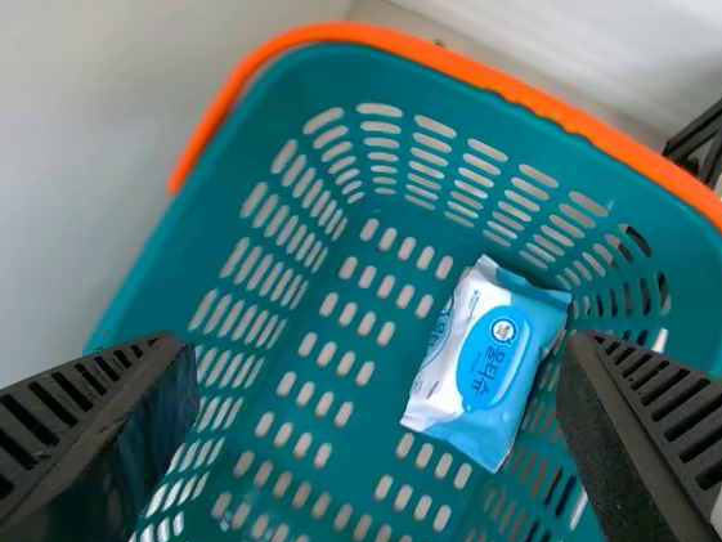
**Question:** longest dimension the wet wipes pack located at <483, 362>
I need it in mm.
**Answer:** The length of the wet wipes pack located at <483, 362> is about 140 millimeters.

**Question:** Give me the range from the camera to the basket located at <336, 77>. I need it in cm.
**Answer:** In camera coordinates, the basket located at <336, 77> has a depth of 25.9 centimeters.

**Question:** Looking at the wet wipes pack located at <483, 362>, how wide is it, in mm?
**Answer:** Width-wise, the wet wipes pack located at <483, 362> comes in at 84 millimeters.

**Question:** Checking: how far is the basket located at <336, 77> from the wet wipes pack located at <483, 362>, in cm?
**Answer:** The Euclidean distance from the basket located at <336, 77> to the wet wipes pack located at <483, 362> measures 21.3 centimeters.

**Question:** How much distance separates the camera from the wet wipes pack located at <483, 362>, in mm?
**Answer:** The distance between the lens and the wet wipes pack located at <483, 362> is 366 millimeters.

